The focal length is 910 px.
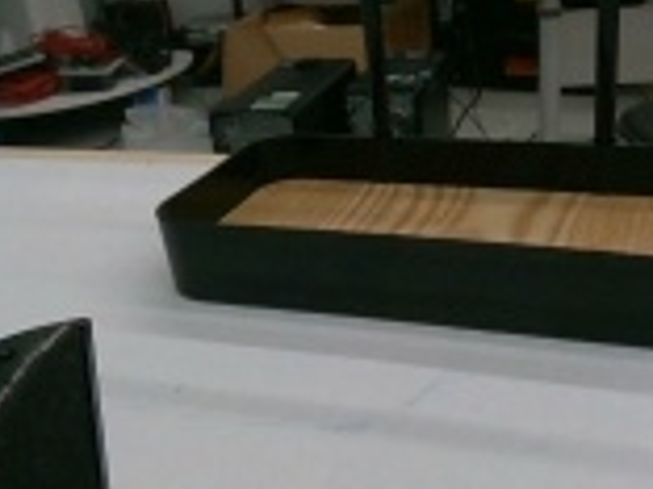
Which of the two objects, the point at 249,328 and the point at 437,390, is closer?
the point at 437,390

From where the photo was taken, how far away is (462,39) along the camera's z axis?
2.776 m

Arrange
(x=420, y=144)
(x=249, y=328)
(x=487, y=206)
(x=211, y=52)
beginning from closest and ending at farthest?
(x=249, y=328) < (x=487, y=206) < (x=420, y=144) < (x=211, y=52)

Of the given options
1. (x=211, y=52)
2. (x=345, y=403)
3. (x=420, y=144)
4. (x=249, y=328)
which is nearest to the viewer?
(x=345, y=403)

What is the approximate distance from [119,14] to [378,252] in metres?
3.027

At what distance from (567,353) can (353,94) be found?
1.605m

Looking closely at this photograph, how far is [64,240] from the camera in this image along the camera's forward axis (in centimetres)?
39.4

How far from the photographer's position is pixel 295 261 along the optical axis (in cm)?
30.2

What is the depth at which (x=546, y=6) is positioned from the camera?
1739 mm

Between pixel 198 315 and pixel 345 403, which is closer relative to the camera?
pixel 345 403

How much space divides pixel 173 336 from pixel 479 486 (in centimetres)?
12.7

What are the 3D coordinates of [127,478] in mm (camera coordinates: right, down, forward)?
(-52, 61, 235)

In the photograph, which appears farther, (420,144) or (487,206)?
(420,144)

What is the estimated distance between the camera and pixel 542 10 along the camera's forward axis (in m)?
1.745

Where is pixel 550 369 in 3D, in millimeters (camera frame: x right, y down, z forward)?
(65, 37, 260)

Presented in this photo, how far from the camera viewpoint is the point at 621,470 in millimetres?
215

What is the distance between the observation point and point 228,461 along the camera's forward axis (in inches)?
9.32

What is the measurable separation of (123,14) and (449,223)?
298.0 centimetres

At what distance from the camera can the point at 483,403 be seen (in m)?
0.248

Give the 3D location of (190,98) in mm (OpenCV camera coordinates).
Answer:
(-451, -483, 3134)

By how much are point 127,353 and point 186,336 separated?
20 millimetres

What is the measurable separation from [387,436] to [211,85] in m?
3.030

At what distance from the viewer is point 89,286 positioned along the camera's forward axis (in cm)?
34.7
